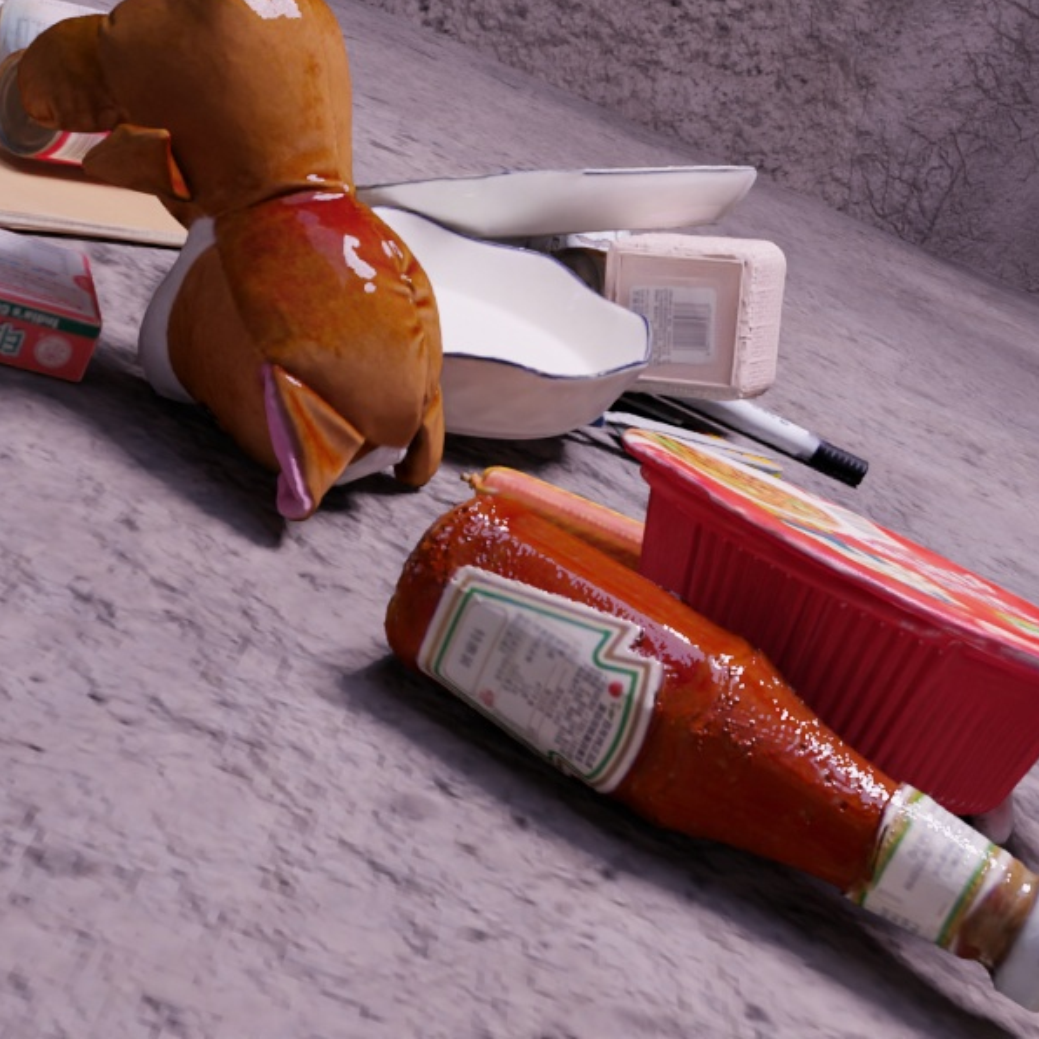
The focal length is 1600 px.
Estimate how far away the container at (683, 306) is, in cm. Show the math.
Edge pixels: (603, 289), (785, 289)
True span across the view ≈ 9.8 cm
Span in the image = 785 - 603 = 182 px
Distance = focal length × true span / span in the image = 1600 × 9.8 / 182 = 86.2 cm
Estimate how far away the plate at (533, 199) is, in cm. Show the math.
Edge pixels: (363, 201), (756, 178)
True span across the view ≈ 22.7 cm
Span in the image = √((756 - 363)² + (201 - 178)²) = 394 px
Distance = focal length × true span / span in the image = 1600 × 22.7 / 394 = 92.2 cm
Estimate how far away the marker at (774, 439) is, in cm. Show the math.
Edge pixels: (674, 398), (859, 484)
True span across the view ≈ 11.8 cm
Span in the image = √((859 - 674)² + (484 - 398)²) = 204 px
Distance = focal length × true span / span in the image = 1600 × 11.8 / 204 = 92.5 cm
